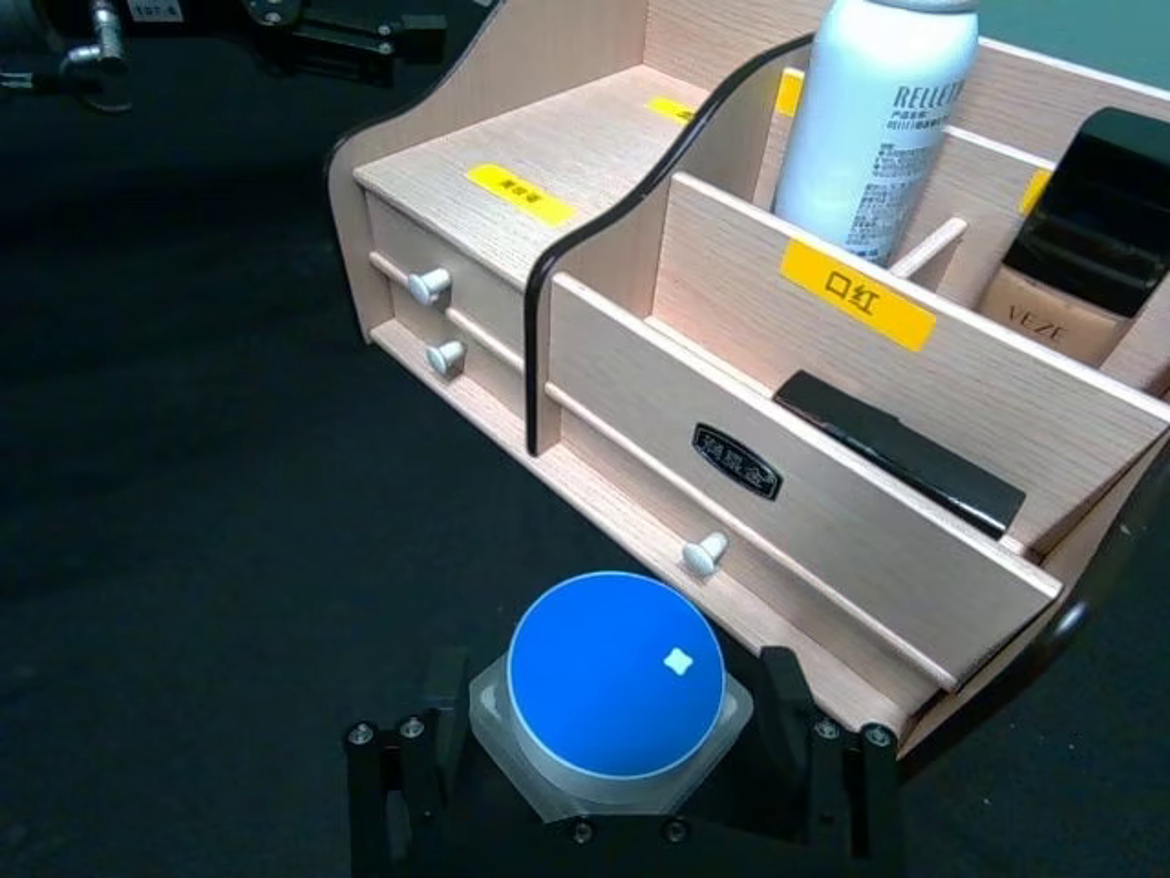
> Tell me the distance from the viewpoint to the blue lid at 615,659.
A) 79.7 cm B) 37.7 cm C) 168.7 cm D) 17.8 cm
D)
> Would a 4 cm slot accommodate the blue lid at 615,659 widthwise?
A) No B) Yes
A)
